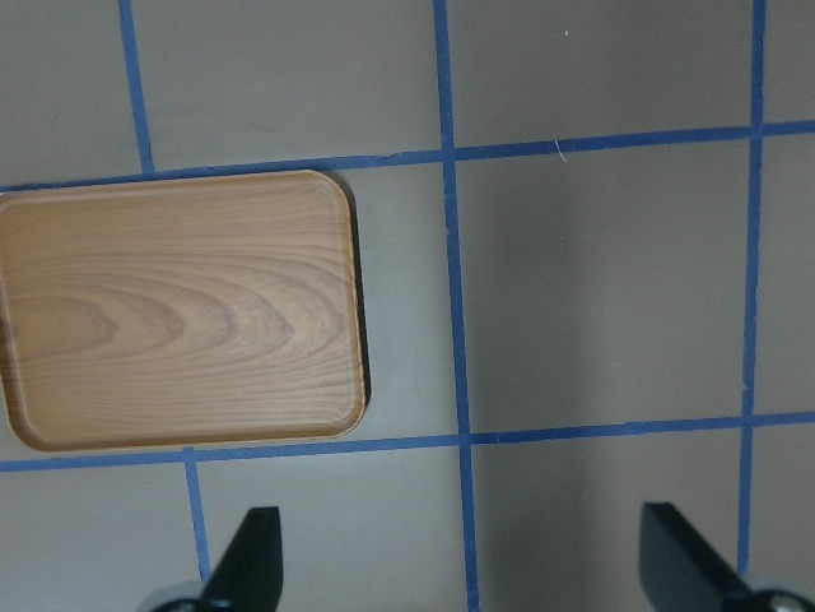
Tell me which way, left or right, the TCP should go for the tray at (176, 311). Should be left.
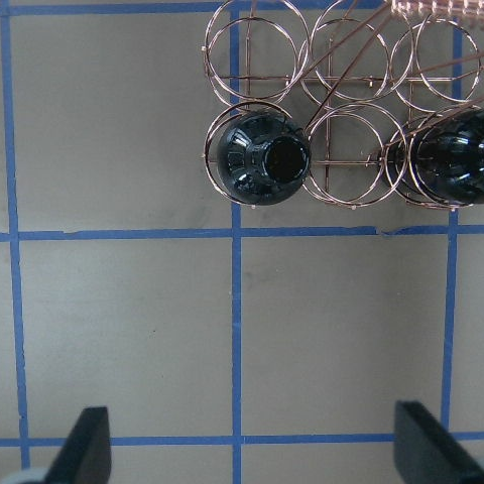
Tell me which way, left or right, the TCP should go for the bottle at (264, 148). Should be right.
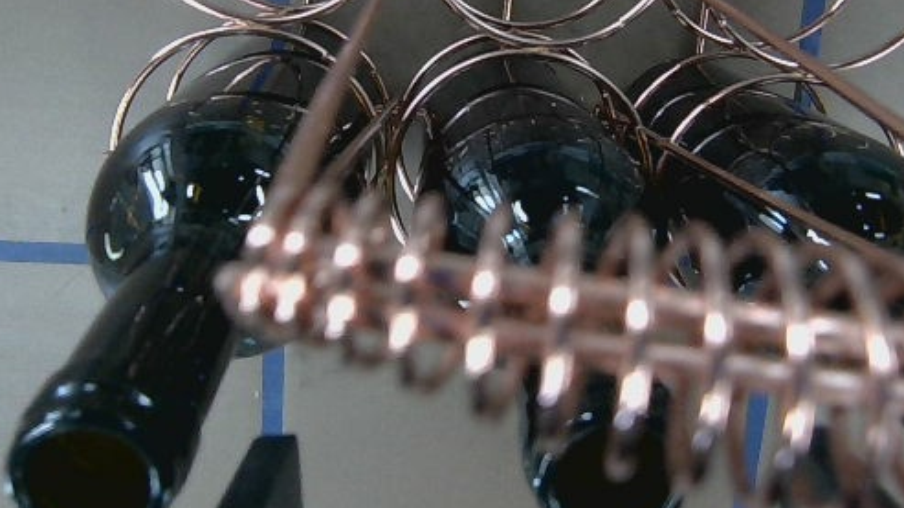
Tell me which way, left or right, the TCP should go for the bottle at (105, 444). Should be left.
